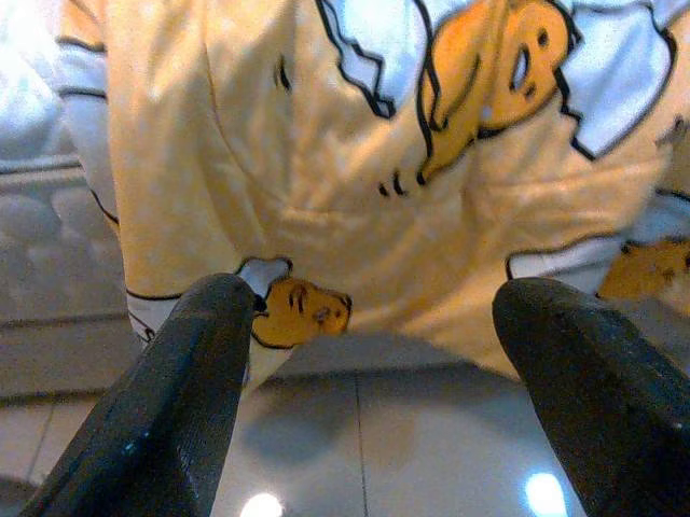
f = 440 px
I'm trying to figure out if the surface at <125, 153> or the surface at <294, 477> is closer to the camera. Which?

surface at <125, 153>

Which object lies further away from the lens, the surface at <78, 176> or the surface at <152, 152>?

surface at <78, 176>

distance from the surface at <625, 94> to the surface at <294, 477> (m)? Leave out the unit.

0.627

